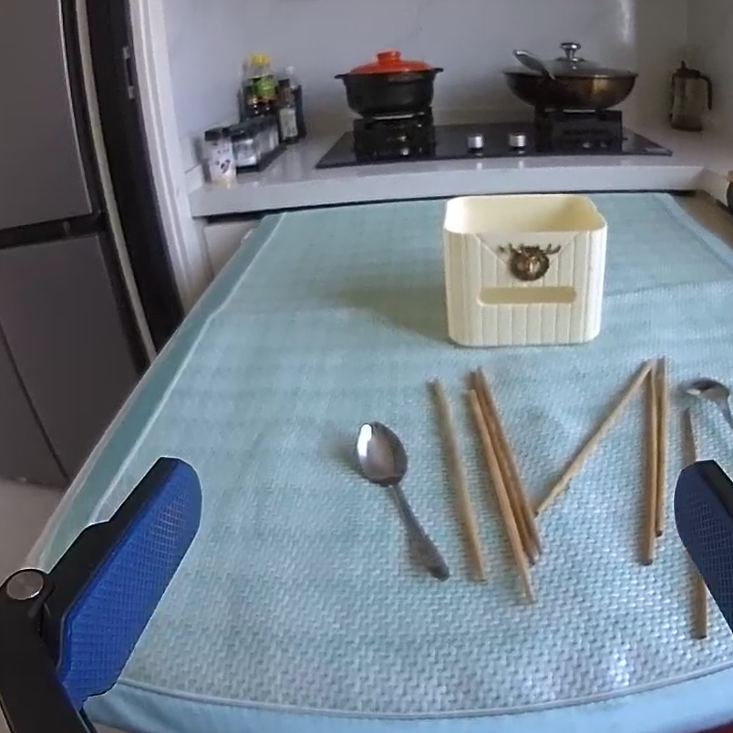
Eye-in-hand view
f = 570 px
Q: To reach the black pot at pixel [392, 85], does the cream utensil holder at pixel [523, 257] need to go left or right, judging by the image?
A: left
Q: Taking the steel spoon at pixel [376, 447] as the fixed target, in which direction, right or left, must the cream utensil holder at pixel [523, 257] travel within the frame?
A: left
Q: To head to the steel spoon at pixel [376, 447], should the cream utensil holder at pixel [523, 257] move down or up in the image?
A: down
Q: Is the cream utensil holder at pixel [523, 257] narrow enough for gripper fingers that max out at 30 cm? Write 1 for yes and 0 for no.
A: 1
